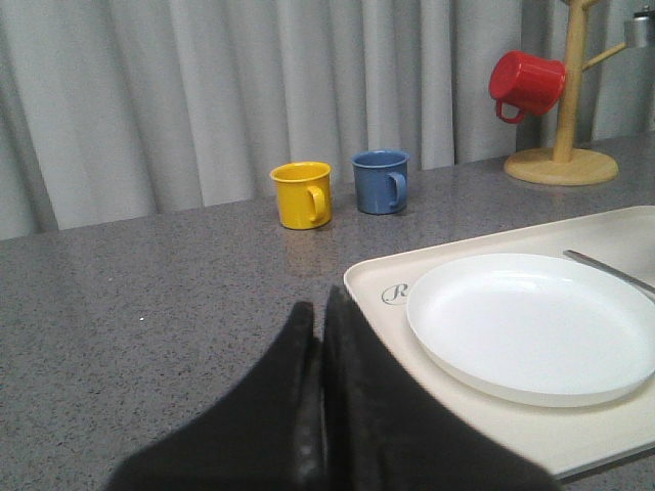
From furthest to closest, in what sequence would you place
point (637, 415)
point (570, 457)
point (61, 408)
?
point (61, 408), point (637, 415), point (570, 457)

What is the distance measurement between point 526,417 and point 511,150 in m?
0.600

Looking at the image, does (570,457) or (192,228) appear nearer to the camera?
(570,457)

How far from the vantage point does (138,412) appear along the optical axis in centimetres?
35.6

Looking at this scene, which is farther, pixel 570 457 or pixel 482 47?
pixel 482 47

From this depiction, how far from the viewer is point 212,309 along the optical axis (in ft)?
1.559

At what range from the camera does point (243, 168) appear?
739mm

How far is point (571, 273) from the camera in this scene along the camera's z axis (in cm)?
44.2

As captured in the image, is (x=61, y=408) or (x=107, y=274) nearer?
(x=61, y=408)

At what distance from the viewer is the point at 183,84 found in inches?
26.99

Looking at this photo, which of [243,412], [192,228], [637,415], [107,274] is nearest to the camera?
[243,412]

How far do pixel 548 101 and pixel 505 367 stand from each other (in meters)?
0.433

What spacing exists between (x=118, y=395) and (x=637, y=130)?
90.7 centimetres

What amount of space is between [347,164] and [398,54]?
179mm

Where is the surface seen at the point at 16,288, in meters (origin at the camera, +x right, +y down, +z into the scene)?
(-0.340, 0.072, 0.553)

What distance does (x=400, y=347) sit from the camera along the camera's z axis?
39.5 centimetres

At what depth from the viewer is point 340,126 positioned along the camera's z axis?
0.768 metres

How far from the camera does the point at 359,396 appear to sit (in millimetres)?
77

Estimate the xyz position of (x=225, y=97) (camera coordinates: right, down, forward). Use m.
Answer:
(-0.142, -0.173, 0.697)

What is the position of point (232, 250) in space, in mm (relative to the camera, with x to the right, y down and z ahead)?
(-114, 32, 596)

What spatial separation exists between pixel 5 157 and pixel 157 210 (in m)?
0.200

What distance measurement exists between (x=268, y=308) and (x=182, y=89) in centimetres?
37.4

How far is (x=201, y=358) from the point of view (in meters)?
0.406
